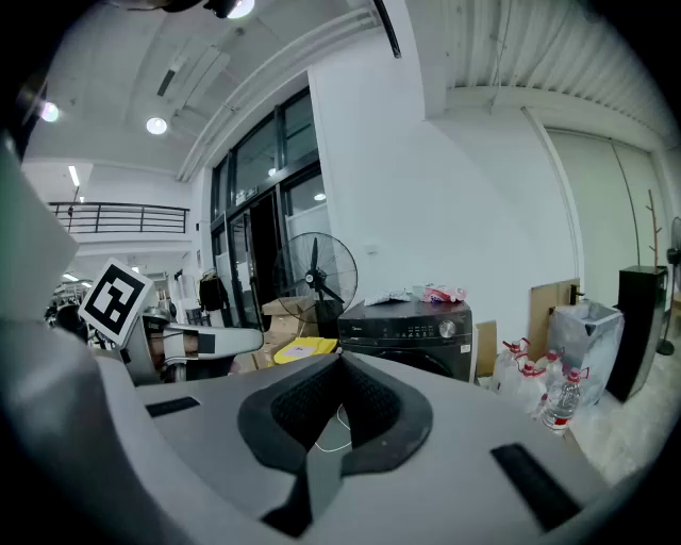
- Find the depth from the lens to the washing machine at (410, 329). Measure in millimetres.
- 589 mm
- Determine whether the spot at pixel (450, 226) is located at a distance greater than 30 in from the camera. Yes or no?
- yes
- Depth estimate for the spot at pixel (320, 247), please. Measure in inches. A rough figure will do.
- 53 in
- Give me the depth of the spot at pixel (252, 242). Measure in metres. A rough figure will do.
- 2.55 m
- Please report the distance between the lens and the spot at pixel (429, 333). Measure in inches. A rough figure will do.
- 22 in
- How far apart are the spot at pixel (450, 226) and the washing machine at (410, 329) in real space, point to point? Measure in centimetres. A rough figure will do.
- 98 cm
